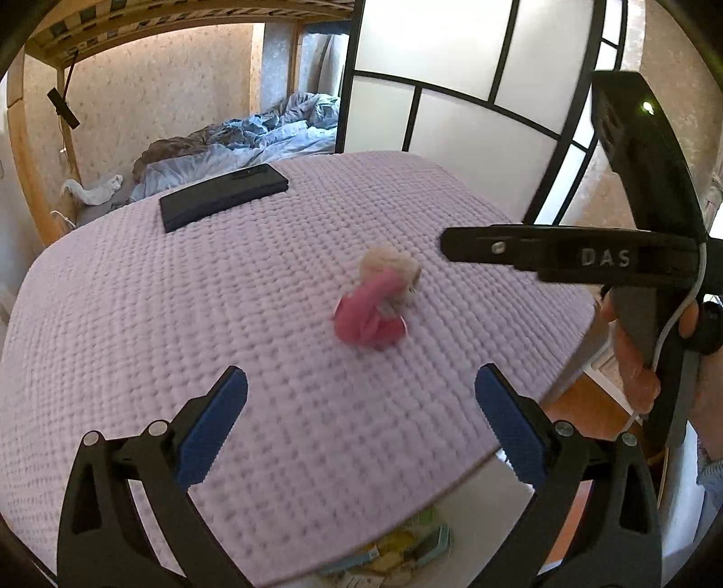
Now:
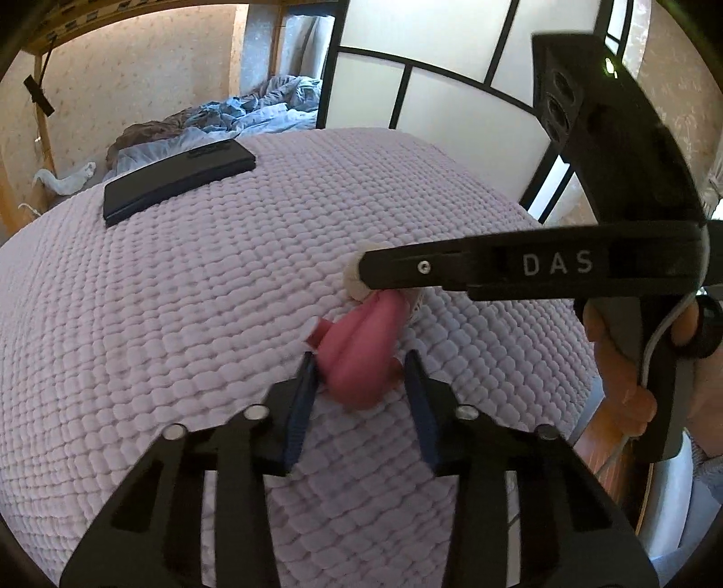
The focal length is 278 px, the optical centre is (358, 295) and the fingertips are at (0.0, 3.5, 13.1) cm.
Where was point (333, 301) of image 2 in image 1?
[351, 287]
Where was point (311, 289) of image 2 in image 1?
[335, 279]
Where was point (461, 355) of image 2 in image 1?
[445, 326]
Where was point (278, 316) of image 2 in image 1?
[311, 296]
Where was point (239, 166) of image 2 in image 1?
[275, 188]
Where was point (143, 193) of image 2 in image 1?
[195, 207]
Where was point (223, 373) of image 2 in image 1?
[270, 332]
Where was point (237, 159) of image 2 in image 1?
[273, 182]
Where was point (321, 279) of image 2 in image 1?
[342, 273]
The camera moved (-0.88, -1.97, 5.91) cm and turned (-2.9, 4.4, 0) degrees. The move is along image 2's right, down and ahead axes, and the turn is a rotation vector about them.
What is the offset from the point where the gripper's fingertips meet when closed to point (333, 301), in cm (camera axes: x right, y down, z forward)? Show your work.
In image 1: (351, 287)
Lens distortion: small
With the camera's turn undone = (351, 287) rotated by (2.9, -4.4, 0) degrees = (330, 273)
Shift in y = 273 - 301 = -28 px
Pixels from centre = 273 - 295 = -22 px
Depth = (focal length · move down - pixels from centre · move ahead) / shift = (278 · (-1.97) - (-22) · 5.91) / (-28) = (-547.66 - (-130.02)) / (-28) = -417.64 / (-28) = 14.9 cm
Right of the camera = (x - centre x) · depth / focal length = (333 - 358) · 14.9 / 278 = -1.3 cm
Down from the camera = (y - centre y) · depth / focal length = (301 - 295) · 14.9 / 278 = 0.3 cm
From the fingertips = (right, down, depth) - fingertips = (-1.3, 0.3, 14.9) - (0.0, 3.5, 13.1) = (-1.3, -3.2, 1.8) cm
Would closing now pinch that exact spot? no
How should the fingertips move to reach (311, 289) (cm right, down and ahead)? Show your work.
In image 1: (335, 279)
Lens distortion: small
With the camera's turn undone = (335, 279) rotated by (2.9, -4.4, 0) degrees = (313, 265)
Shift in y = 265 - 289 = -24 px
Pixels from centre = 265 - 295 = -30 px
Depth = (focal length · move down - pixels from centre · move ahead) / shift = (278 · (-1.97) - (-30) · 5.91) / (-24) = (-547.66 - (-177.3)) / (-24) = -370.36 / (-24) = 15.4 cm
Right of the camera = (x - centre x) · depth / focal length = (311 - 358) · 15.4 / 278 = -2.6 cm
Down from the camera = (y - centre y) · depth / focal length = (289 - 295) · 15.4 / 278 = -0.3 cm
From the fingertips = (right, down, depth) - fingertips = (-2.6, -0.3, 15.4) - (0.0, 3.5, 13.1) = (-2.6, -3.8, 2.3) cm
Would closing now pinch that exact spot? no
